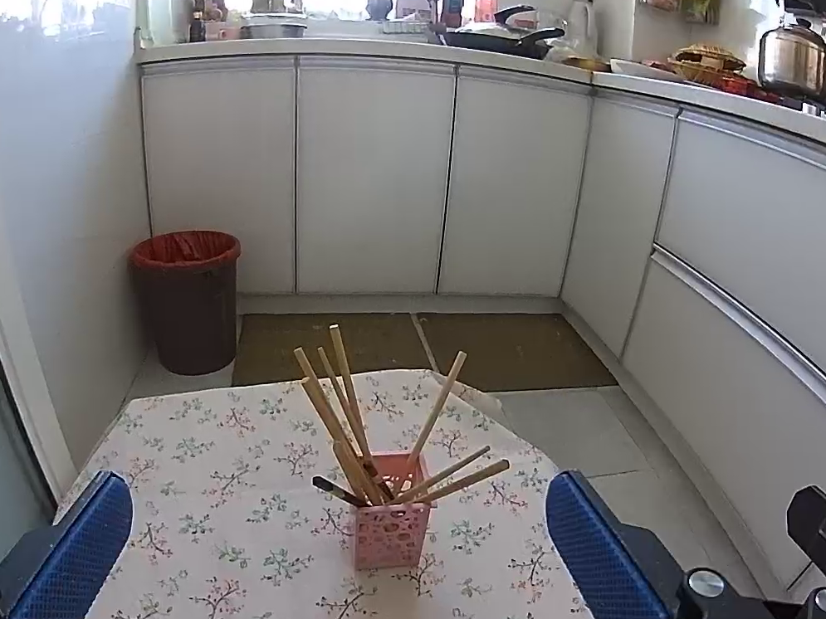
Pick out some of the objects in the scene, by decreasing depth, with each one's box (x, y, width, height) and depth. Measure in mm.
- brown floor mat: [419, 314, 198, 78]; 1370 mm
- brown floor mat: [232, 313, 197, 73]; 1369 mm
- black frying pan: [442, 5, 123, 54]; 1237 mm
- brown trash can: [130, 231, 112, 144]; 1095 mm
- pink plastic basket: [352, 453, 79, 117]; 460 mm

